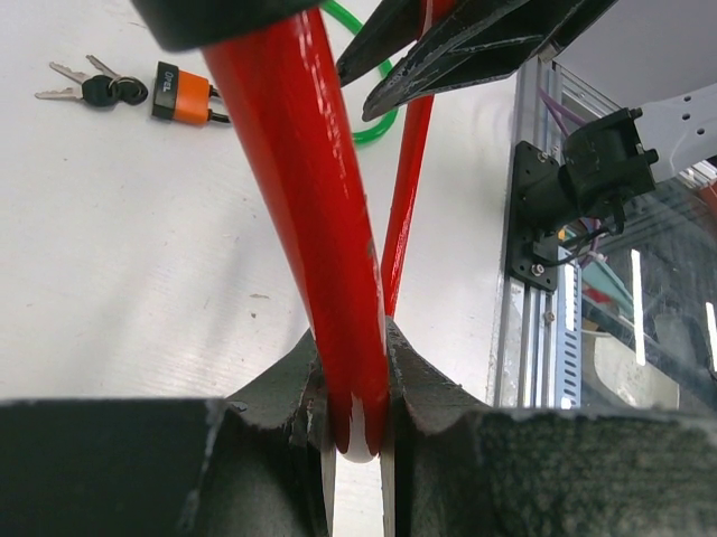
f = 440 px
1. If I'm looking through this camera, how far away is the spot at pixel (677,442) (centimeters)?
3.2 centimeters.
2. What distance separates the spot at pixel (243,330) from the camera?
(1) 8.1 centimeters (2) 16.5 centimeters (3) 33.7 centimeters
(3)
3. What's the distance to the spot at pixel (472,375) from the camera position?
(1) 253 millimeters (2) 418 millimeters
(2)
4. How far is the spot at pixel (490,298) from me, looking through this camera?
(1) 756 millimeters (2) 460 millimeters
(2)
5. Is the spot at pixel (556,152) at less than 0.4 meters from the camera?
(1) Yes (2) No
(2)
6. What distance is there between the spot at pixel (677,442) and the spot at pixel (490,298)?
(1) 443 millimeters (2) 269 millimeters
(1)
